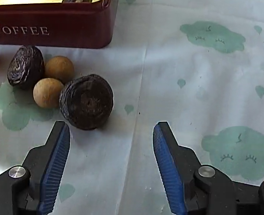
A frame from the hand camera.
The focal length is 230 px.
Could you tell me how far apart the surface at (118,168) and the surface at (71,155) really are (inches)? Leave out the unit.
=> 1.4
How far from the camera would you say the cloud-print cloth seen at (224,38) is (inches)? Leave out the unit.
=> 8.8
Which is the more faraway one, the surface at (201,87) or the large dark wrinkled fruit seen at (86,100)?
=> surface at (201,87)
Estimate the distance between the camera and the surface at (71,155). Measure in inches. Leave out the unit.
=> 6.3
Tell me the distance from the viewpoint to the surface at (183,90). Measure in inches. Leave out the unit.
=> 7.5
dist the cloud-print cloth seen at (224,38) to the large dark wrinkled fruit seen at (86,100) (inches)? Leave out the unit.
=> 6.3
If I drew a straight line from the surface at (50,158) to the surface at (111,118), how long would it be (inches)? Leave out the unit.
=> 3.6
